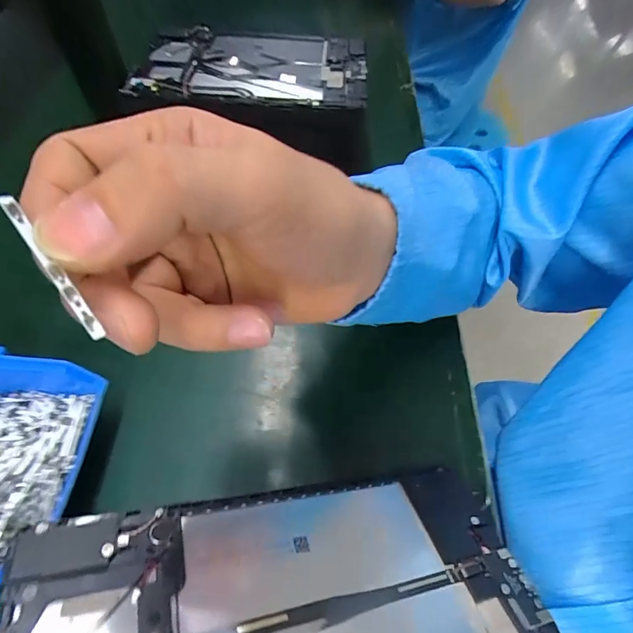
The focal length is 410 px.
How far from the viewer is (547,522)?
0.304 metres

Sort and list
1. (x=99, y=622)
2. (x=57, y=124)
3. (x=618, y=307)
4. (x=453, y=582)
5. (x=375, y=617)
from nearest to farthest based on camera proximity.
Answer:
1. (x=99, y=622)
2. (x=375, y=617)
3. (x=453, y=582)
4. (x=618, y=307)
5. (x=57, y=124)

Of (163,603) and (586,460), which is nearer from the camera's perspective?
(163,603)

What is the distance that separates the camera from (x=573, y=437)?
11.22 inches

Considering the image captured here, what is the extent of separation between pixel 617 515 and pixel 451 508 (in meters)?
0.106

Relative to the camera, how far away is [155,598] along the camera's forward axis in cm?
17.3

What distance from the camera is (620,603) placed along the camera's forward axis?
0.268 metres

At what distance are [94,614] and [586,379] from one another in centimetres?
29.4

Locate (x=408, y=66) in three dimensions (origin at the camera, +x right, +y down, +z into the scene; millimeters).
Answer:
(189, -515, 848)

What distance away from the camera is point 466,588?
0.214 m

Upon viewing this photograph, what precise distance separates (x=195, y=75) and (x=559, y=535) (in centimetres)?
53.2

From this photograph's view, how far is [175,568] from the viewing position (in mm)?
184

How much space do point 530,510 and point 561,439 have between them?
64 millimetres

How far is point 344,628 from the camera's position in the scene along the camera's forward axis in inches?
7.11

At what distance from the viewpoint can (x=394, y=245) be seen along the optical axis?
0.180m

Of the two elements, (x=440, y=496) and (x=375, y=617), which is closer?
(x=375, y=617)

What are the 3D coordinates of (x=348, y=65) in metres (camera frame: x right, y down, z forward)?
(0.035, -0.272, 0.447)

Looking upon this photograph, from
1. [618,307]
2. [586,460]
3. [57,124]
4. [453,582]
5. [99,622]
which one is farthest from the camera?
[57,124]

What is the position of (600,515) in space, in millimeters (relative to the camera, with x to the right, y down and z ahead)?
(193, 135, 280)

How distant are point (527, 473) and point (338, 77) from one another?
413mm

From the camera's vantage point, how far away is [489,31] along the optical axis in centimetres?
71.5

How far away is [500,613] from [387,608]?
0.061 m

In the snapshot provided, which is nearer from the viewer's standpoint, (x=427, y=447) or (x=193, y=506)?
(x=193, y=506)
